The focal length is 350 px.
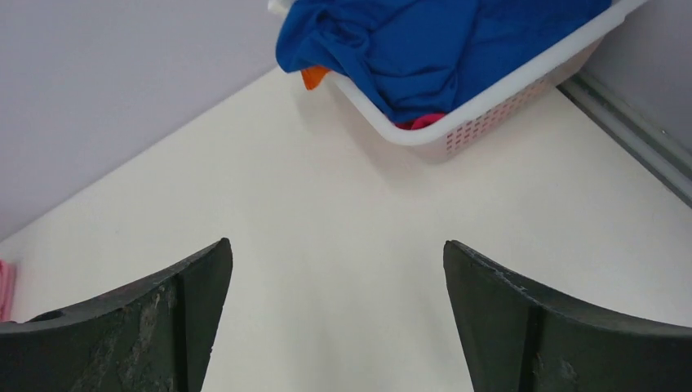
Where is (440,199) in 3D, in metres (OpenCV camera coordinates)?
(0.097, 0.001, 0.365)

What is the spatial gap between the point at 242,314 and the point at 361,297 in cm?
14.1

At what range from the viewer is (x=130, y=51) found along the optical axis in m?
0.501

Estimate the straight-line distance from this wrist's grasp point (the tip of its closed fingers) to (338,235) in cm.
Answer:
24.4

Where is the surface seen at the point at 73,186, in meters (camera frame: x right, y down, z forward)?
(-0.501, -0.022, 0.639)

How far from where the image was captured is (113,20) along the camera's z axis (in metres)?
0.464

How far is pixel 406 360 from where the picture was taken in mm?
309

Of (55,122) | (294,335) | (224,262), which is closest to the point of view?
(224,262)

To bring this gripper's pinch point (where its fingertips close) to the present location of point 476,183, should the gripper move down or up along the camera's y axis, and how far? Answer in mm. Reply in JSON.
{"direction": "up", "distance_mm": 36}

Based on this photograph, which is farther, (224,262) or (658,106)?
(658,106)

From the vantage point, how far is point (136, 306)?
8.0cm

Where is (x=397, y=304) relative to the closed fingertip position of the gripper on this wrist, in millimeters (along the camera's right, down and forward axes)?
(53, 80, 185)

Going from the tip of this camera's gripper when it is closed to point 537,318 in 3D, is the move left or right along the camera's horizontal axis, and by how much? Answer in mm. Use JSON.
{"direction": "right", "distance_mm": 46}

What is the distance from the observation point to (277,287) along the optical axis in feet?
1.283

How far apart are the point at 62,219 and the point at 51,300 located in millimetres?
160

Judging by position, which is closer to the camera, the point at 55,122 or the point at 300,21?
the point at 300,21

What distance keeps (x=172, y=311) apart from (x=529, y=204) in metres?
0.321

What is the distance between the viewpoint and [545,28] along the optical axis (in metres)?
0.341

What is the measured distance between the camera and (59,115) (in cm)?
53.5

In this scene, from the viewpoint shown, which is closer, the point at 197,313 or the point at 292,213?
the point at 197,313

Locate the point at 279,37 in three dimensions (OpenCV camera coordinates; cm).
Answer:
(-7.0, -16.9, 36.8)

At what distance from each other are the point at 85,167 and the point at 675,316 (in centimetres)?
80.4

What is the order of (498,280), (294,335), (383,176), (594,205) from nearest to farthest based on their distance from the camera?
(498,280) → (594,205) → (294,335) → (383,176)

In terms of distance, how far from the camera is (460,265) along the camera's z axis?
0.127 meters

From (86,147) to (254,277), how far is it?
417 millimetres

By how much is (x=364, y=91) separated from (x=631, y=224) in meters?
0.256

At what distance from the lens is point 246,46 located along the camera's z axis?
1.804 ft
